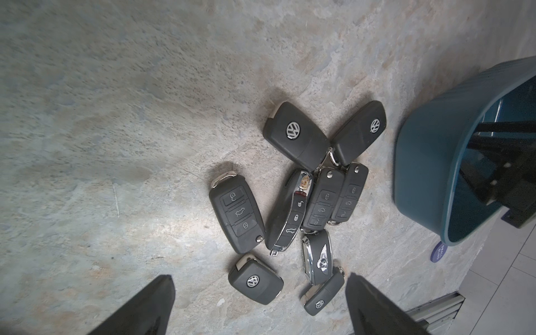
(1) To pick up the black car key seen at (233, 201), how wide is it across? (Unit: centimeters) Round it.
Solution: about 3 centimeters
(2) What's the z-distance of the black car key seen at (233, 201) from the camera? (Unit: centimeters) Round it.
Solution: about 15 centimeters
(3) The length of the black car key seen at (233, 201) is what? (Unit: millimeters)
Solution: about 67 millimeters
